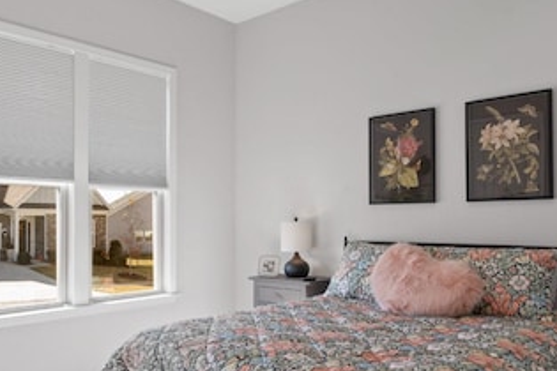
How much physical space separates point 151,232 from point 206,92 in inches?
51.0

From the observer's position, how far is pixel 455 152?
3.72m

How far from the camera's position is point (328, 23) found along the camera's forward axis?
14.5 feet

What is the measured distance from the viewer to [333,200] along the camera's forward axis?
432 cm

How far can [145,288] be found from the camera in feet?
14.2

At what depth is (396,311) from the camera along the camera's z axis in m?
2.94

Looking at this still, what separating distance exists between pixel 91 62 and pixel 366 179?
219cm

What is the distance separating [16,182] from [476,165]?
117 inches

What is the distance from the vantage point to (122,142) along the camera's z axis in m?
4.13

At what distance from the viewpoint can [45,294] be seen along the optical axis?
3.69 metres

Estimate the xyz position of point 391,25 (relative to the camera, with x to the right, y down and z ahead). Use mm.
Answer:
(798, -1137, 4059)

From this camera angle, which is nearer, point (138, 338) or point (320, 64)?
point (138, 338)

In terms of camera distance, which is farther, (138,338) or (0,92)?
(0,92)

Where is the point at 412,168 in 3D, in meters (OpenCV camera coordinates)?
(0.92, -0.11, 3.88)

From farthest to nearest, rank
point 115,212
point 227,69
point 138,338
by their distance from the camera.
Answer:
point 227,69, point 115,212, point 138,338

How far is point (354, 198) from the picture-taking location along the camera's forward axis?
4.20 meters

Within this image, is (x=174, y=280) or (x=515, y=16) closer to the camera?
(x=515, y=16)

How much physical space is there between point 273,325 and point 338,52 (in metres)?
2.54

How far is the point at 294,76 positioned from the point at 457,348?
2.95m

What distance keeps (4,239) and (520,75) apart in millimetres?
3442

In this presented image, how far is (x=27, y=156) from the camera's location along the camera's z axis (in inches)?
139

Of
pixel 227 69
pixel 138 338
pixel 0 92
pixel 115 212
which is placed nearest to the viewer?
pixel 138 338

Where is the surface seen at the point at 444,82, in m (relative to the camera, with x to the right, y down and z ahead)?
(1.10, -0.68, 3.79)
